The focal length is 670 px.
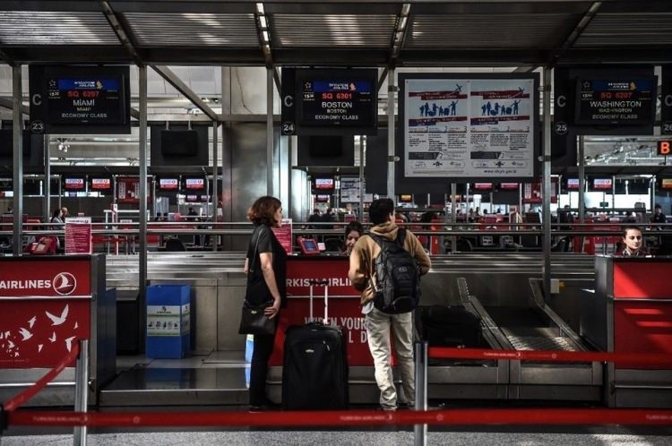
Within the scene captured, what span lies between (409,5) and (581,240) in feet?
40.3

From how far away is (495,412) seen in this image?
3010 millimetres

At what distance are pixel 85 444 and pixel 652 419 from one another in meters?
3.05

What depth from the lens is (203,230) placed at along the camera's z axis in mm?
7855

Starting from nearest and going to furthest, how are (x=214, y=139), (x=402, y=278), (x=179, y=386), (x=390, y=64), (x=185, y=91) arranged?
(x=402, y=278) → (x=179, y=386) → (x=390, y=64) → (x=185, y=91) → (x=214, y=139)

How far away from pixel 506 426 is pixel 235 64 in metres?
4.49

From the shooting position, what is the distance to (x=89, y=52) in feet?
22.7

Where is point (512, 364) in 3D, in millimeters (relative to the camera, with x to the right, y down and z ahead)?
(1518, 1217, 5766)

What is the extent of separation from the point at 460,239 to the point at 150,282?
30.0 ft

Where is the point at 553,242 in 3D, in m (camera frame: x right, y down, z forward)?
(5.32, 0.47, 16.38)

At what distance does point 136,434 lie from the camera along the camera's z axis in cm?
480

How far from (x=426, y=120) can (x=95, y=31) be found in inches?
134

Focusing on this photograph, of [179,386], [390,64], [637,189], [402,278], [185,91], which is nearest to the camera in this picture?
[402,278]

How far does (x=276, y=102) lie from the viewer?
49.4ft

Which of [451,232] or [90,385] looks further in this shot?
[451,232]

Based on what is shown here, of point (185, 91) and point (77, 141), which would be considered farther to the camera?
point (77, 141)

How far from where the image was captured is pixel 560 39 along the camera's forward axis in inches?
257

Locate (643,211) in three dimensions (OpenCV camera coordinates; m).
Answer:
(8.77, -0.32, 19.06)

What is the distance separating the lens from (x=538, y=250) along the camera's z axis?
595 inches

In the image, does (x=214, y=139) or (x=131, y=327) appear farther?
(x=214, y=139)

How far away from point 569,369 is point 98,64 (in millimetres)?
5610

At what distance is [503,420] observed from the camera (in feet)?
9.72

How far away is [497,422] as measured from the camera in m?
3.00
